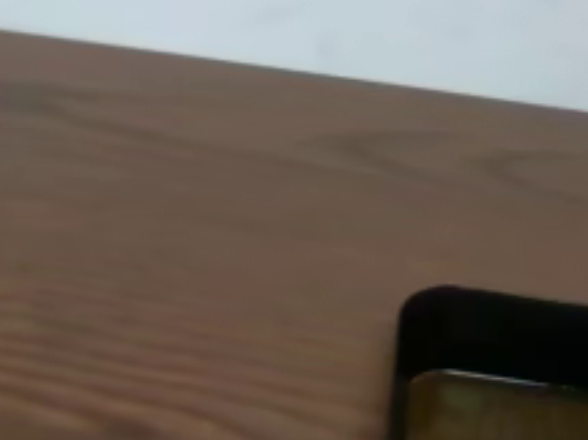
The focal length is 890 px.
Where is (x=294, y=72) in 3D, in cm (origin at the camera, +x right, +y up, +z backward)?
(0.2, 10.2, -62.2)

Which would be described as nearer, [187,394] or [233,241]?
[187,394]

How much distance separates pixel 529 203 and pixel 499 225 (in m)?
0.034

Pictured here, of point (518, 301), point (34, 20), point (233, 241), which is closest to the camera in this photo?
point (518, 301)

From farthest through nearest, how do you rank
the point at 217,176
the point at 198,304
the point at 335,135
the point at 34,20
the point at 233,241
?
the point at 34,20 > the point at 335,135 > the point at 217,176 > the point at 233,241 > the point at 198,304

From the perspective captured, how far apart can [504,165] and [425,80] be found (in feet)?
0.369

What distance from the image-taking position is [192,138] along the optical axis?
1.724ft

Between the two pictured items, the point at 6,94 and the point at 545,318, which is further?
the point at 6,94

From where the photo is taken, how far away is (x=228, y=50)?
0.625 m

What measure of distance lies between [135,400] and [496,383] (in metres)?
0.141

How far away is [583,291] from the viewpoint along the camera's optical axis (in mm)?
422

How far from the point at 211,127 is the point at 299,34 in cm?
11.3

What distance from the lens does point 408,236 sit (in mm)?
452

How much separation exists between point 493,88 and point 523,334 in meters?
0.303

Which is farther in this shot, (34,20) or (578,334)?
(34,20)

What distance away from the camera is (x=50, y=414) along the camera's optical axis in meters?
0.334

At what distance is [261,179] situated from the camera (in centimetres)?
49.4

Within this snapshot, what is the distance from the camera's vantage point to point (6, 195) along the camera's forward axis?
1.504 feet

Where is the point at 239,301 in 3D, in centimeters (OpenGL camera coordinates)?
(-2.3, -3.6, -39.8)

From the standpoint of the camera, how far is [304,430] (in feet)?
1.095

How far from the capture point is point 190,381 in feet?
1.160

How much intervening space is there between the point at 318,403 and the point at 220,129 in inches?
9.25

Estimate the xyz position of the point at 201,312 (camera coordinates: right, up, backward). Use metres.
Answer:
(-0.039, -0.040, -0.389)
